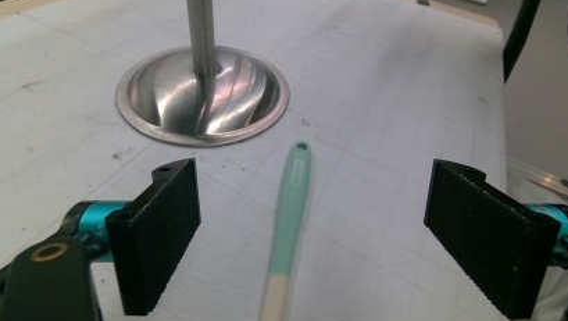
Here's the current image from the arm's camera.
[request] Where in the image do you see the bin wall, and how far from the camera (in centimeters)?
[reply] I don't see the bin wall anywhere in the frame.
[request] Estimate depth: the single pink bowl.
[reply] I can't answer that: there isn't a single pink bowl in the photo.
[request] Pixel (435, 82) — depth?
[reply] 32.9 cm.
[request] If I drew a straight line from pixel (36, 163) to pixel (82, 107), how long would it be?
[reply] 6.0 cm.
